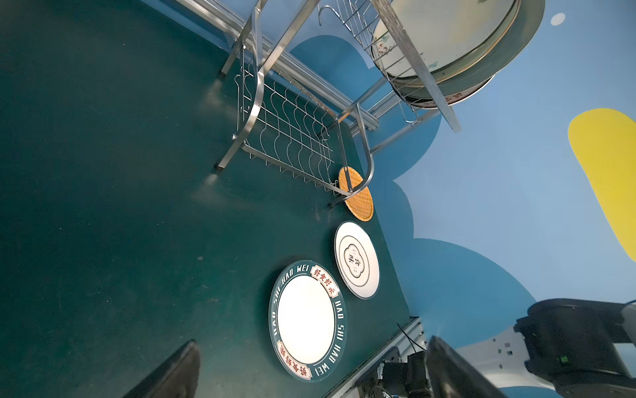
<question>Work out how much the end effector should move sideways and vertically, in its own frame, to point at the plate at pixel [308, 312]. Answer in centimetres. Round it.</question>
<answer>left by 1; down by 26</answer>
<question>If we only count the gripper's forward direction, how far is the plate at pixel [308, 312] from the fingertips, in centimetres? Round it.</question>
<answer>25</answer>
